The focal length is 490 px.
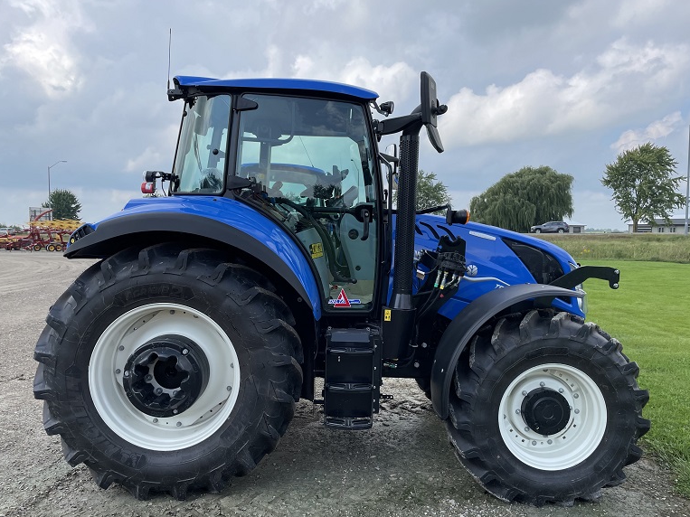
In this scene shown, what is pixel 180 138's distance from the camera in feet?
11.1

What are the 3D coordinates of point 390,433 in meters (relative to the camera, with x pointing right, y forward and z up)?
(0.34, 3.65, -1.32)

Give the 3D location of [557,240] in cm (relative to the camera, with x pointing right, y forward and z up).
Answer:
(1307, 2973, 109)

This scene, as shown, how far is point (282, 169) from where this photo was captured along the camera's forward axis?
310 centimetres

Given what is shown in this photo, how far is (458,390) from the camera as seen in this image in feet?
9.09

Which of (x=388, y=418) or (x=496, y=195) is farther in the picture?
(x=496, y=195)

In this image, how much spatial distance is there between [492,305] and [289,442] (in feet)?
5.72

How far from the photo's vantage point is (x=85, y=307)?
8.69 ft

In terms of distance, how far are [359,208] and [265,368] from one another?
116 cm

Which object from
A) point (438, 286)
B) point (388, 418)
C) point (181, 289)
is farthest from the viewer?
point (388, 418)

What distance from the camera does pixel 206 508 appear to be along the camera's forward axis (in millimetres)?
2638

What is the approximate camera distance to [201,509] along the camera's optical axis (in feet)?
8.62

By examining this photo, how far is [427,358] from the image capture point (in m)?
3.28

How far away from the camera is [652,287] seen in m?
12.6

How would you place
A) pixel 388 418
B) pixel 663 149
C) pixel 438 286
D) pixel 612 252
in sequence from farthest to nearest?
pixel 663 149 → pixel 612 252 → pixel 388 418 → pixel 438 286

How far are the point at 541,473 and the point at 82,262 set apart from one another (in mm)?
23640

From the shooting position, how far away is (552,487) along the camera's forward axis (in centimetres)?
269

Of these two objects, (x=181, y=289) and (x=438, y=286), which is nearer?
(x=181, y=289)

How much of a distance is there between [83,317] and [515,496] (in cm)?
259

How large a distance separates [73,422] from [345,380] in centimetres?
151

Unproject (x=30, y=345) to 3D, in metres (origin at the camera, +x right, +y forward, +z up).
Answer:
(-4.15, 6.45, -1.15)

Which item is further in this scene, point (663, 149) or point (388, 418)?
point (663, 149)

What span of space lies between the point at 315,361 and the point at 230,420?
0.63 m
